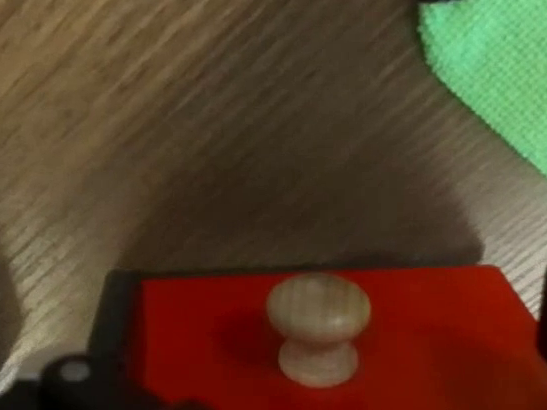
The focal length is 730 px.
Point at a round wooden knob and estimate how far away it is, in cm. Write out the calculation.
Position in the image: (316, 303)
Edge pixels: (318, 273), (318, 386)
Span in pixels = 386 - 273 = 113 px
Actual span ≈ 2.7 cm
Distance = focal length · actual span / span in pixels = 730 · 2.7 / 113 = 17.4 cm
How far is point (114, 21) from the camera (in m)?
0.19
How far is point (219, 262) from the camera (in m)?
0.22
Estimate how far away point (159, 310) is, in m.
0.20
